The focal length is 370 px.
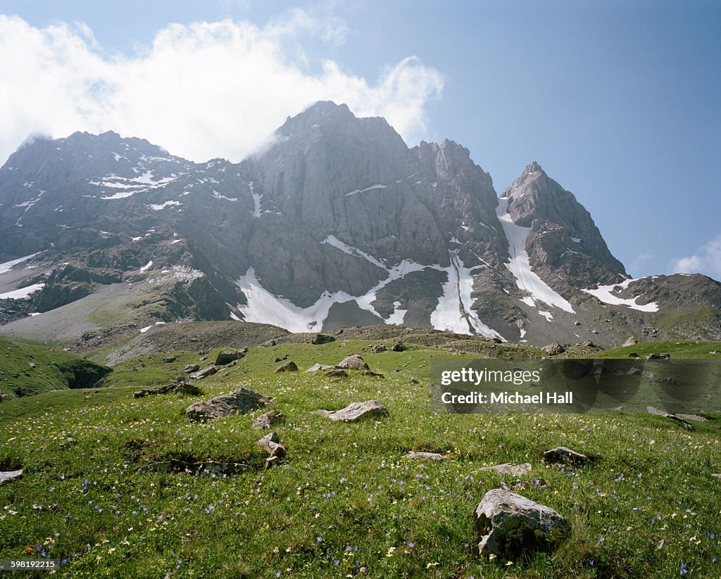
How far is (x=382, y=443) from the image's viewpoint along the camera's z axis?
12727mm

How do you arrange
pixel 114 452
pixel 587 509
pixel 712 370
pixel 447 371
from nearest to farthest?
pixel 587 509
pixel 114 452
pixel 447 371
pixel 712 370

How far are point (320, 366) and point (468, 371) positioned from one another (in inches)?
535

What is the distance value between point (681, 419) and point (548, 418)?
12.1 m

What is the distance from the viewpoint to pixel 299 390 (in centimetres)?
2066

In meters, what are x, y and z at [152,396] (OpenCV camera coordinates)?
(-11.95, 6.15, 21.22)

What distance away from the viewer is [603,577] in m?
6.21

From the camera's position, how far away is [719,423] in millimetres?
22828

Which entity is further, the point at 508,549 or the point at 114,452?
the point at 114,452

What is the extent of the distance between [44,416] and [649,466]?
2454 centimetres

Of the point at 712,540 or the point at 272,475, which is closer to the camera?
the point at 712,540

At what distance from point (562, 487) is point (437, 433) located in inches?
196

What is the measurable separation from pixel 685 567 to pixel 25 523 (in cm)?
1363

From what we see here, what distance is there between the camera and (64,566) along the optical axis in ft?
24.6

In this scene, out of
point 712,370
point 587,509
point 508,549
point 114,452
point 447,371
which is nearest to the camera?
point 508,549

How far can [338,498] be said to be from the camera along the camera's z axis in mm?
8992

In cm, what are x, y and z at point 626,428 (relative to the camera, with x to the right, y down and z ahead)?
(1082, 568, 1505)

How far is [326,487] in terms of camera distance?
9742mm

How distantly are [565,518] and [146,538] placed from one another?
890 centimetres

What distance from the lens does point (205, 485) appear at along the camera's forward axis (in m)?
10.4

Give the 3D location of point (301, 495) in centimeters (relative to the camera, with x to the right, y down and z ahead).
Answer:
(-152, 529, 947)

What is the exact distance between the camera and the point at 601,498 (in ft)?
27.9

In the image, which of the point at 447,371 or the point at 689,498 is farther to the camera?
the point at 447,371
